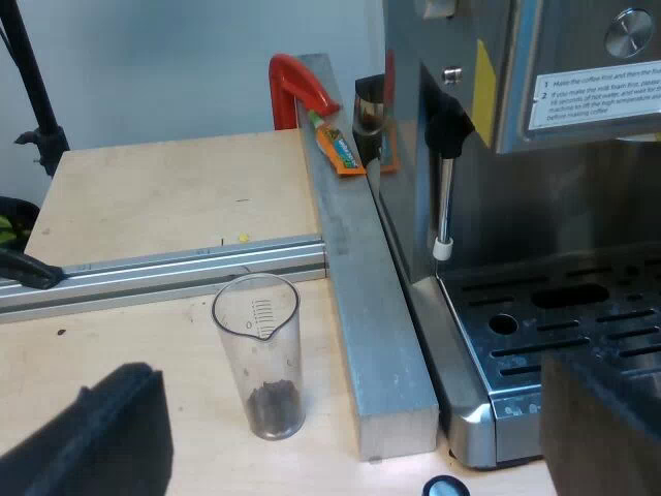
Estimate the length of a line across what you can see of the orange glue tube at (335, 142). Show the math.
Real size ≈ 2.4 cm
Edge pixels: (322, 151), (343, 138)
Size in the image = √((343 − 322)² + (151 − 138)²) = 25 px
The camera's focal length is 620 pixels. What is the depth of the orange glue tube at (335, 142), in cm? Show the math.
Distance from the camera = focal length × real size / size in the image = 620 × 2.4 / 25 = 59.5 cm
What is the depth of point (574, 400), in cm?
10.5
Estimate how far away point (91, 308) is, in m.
0.53
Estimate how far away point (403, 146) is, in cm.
45.3
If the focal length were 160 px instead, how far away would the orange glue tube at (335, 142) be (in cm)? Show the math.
Distance from the camera = focal length × real size / size in the image = 160 × 2.4 / 25 = 15.4 cm
